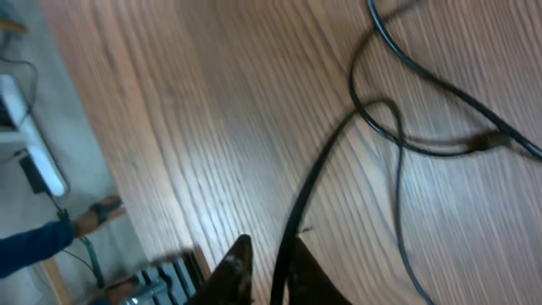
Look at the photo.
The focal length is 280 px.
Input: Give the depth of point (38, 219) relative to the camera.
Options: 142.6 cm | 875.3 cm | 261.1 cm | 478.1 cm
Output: 142.6 cm
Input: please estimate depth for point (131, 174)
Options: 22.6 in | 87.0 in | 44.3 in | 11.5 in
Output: 11.5 in
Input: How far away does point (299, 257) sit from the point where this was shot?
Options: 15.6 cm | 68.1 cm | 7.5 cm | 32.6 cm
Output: 7.5 cm
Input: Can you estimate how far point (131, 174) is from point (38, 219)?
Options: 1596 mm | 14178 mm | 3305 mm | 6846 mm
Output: 1596 mm
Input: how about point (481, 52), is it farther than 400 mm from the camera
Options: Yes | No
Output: No
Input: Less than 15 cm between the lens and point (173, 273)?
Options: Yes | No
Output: No
